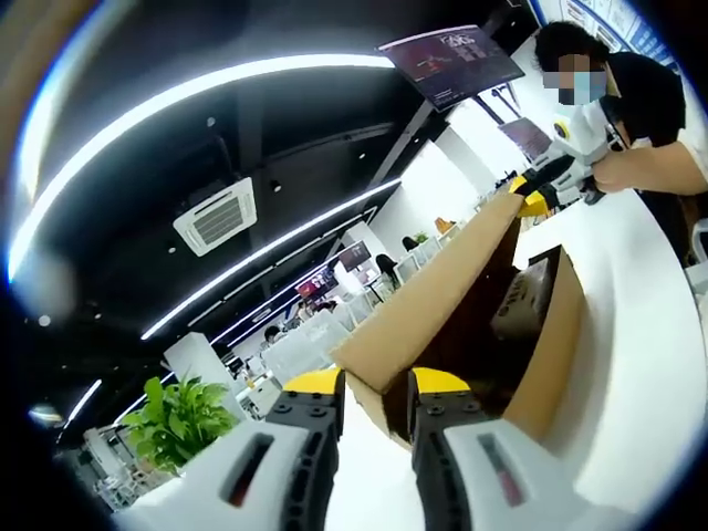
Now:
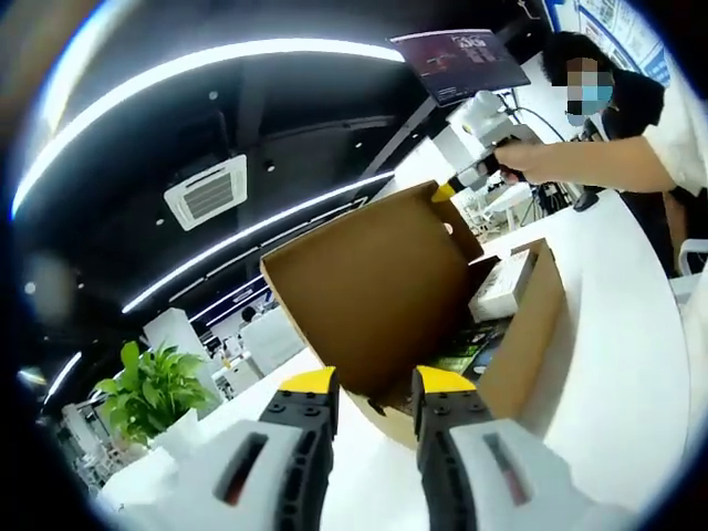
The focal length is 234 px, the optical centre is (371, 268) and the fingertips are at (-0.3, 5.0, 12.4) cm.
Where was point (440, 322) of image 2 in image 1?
[464, 340]
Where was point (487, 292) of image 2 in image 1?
[509, 309]
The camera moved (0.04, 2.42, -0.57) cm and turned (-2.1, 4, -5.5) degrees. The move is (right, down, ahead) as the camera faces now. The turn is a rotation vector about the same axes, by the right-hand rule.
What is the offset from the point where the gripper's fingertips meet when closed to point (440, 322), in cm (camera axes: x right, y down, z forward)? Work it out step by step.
Same point in image 1: (464, 340)
Lens distortion: too large to triangulate
Estimated depth ≈ 31.4 cm
Right of the camera ≈ 9.8 cm
Down from the camera ≈ 7.6 cm
From the fingertips = (right, down, depth) − fingertips = (9.8, 7.6, 31.4) − (-0.3, 5.0, 12.4) = (10.1, 2.6, 19.0) cm
Would the fingertips close on that exact spot? no
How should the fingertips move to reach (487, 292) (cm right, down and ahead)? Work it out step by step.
Same point in image 1: (509, 309)
Lens distortion: too large to triangulate
Estimated depth ≈ 25.2 cm
Right of the camera ≈ 13.8 cm
Down from the camera ≈ 2.9 cm
From the fingertips = (right, down, depth) − fingertips = (13.8, 2.9, 25.2) − (-0.3, 5.0, 12.4) = (14.1, -2.1, 12.8) cm
Would the fingertips close on that exact spot? no
